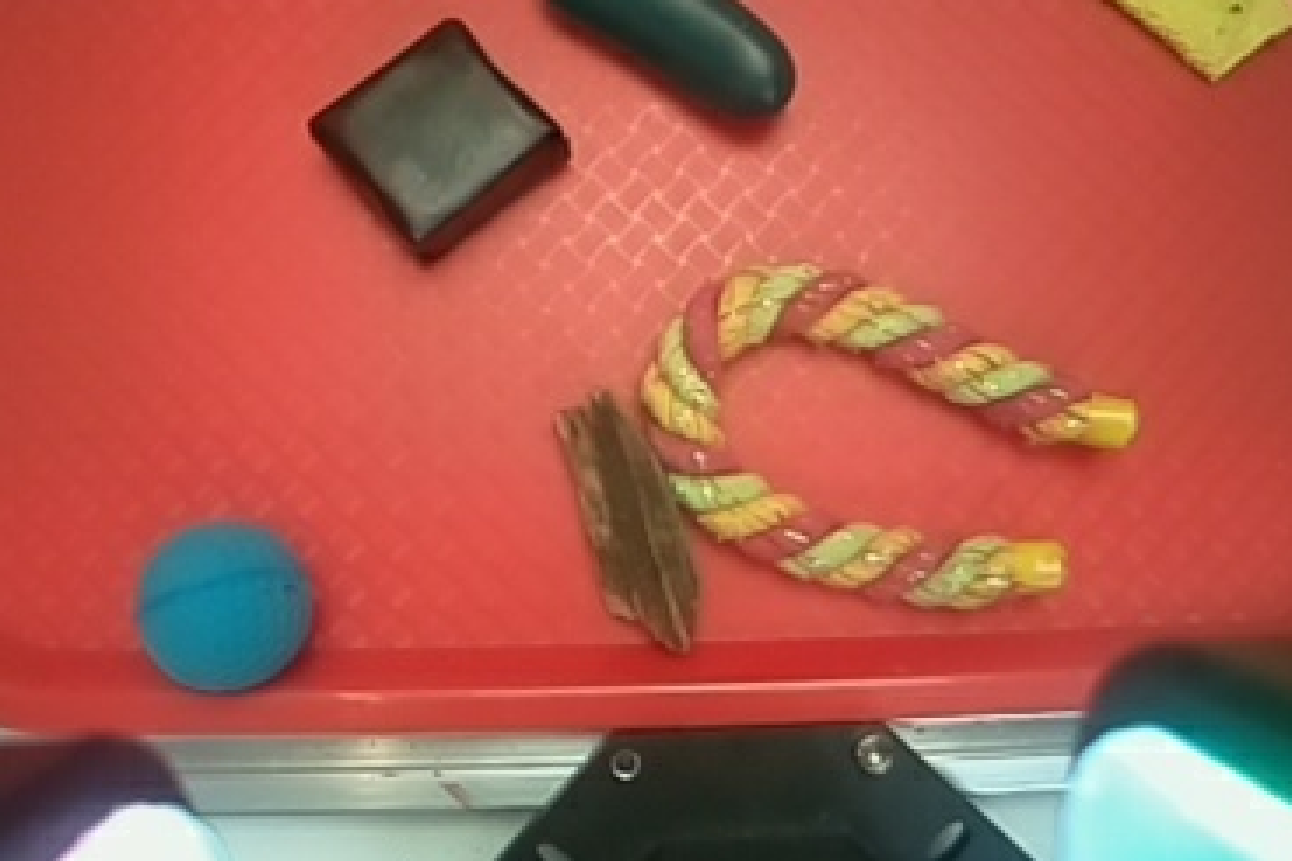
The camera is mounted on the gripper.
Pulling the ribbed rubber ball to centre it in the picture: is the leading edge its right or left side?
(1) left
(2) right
(2) right
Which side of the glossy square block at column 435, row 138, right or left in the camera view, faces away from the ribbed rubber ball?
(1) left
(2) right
(2) right
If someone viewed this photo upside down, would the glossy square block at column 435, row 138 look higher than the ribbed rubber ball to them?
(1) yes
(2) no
(2) no
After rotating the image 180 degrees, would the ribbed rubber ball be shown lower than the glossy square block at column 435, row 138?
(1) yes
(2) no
(2) no
